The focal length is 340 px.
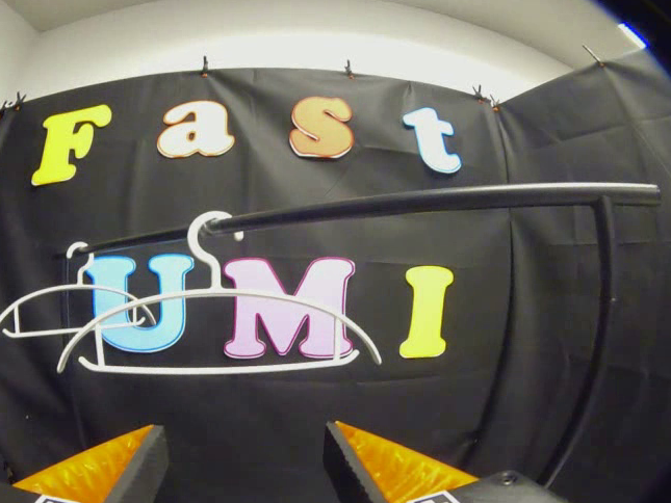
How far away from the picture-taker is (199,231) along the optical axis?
1.076ft

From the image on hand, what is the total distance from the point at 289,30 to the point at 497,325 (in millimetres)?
1606

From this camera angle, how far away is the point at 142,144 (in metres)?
0.871

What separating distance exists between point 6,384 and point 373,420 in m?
1.192

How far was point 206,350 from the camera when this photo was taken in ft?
2.704

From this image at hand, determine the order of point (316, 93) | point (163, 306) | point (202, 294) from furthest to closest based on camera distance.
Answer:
point (316, 93), point (163, 306), point (202, 294)

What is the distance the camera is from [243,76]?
1007mm

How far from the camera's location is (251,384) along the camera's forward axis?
84.8 cm

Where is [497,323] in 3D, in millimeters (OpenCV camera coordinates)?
(582, 259, 1045)

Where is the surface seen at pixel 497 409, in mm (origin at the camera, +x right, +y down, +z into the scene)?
(634, 601, 978)

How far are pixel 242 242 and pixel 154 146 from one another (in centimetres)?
46.1

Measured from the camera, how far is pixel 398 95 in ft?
3.767

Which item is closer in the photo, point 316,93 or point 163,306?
point 163,306

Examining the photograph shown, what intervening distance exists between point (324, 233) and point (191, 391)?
64.4cm

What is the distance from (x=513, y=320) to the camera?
1037 mm

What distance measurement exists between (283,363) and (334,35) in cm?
155.0

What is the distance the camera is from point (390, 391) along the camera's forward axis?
93.4 cm

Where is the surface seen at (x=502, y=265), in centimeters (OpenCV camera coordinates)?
(60.4, 4.0, 108.2)

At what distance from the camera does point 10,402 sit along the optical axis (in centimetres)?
55.8

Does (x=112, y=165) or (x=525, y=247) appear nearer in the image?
(x=112, y=165)

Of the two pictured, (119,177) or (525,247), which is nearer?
(119,177)

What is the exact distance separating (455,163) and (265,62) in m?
0.832

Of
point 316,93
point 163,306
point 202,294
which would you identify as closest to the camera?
point 202,294
